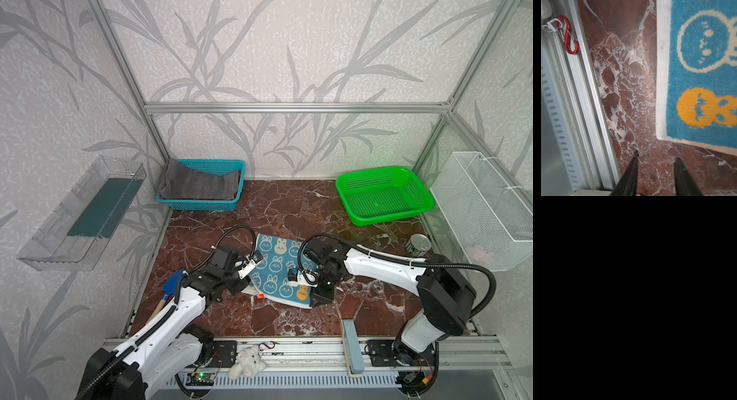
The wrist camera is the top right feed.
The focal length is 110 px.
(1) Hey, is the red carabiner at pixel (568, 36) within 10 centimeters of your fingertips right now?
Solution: Nope
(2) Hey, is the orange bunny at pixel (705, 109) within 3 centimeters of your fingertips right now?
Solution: Nope
